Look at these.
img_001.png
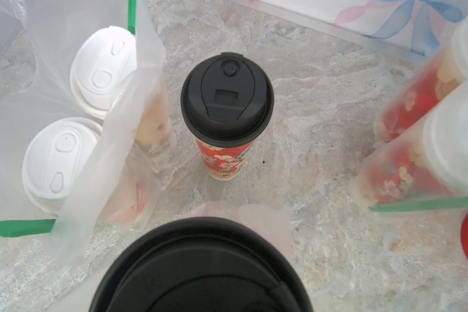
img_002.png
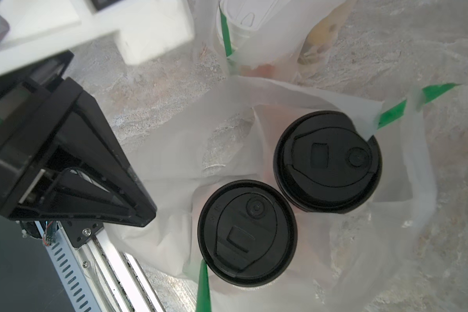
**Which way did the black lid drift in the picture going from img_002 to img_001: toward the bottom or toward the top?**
Toward the top

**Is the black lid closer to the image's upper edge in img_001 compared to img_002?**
Yes

